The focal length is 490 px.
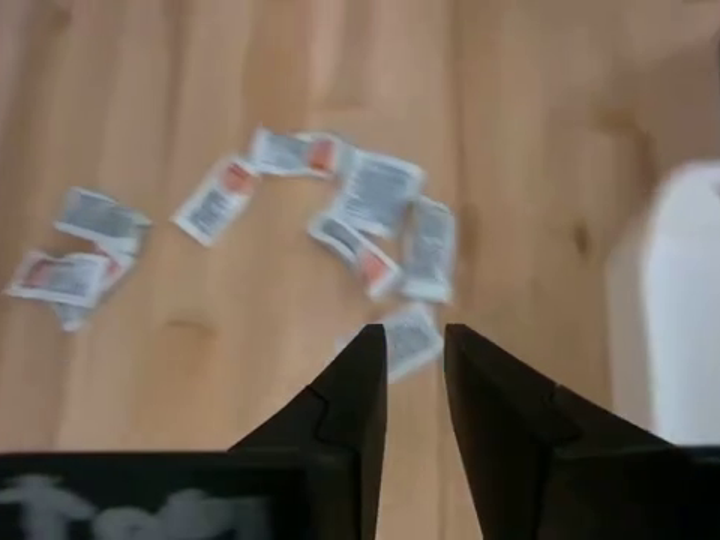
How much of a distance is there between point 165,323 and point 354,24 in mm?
231

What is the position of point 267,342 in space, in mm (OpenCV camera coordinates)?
(-54, 43, 290)

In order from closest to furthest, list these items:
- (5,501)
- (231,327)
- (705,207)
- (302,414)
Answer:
1. (5,501)
2. (302,414)
3. (705,207)
4. (231,327)

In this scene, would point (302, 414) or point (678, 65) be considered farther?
point (678, 65)

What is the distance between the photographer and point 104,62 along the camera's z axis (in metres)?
0.346

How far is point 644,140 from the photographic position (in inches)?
11.50

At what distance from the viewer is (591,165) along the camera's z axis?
292mm

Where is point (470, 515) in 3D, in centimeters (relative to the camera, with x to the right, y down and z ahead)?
(5.9, 13.1, 25.8)

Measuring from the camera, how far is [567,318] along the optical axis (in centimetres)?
27.5

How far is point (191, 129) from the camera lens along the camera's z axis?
327mm

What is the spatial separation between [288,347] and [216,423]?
0.194 ft

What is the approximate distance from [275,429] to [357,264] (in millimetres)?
233

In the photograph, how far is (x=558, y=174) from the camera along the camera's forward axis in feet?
0.963

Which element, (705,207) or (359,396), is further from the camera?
(705,207)

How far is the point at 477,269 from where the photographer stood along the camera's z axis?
28.7cm

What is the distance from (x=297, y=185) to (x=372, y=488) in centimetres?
25.2

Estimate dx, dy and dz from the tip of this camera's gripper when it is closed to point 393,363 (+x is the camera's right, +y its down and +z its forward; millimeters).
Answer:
(4, 35, 169)

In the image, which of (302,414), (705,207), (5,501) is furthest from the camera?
(705,207)

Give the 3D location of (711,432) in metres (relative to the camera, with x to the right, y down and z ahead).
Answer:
(0.188, 0.087, 0.251)

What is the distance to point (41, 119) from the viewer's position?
0.341 metres

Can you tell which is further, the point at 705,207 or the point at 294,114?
the point at 294,114

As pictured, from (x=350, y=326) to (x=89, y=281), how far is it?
166mm

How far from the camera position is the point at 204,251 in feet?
1.007

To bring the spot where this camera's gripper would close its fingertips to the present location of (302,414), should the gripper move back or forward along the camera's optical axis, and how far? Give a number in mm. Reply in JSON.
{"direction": "back", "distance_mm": 42}

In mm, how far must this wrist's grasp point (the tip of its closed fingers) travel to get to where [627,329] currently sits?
186

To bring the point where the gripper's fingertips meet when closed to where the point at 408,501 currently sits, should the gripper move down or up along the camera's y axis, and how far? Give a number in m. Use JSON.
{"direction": "down", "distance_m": 0.107}

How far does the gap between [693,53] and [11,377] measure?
0.471 meters
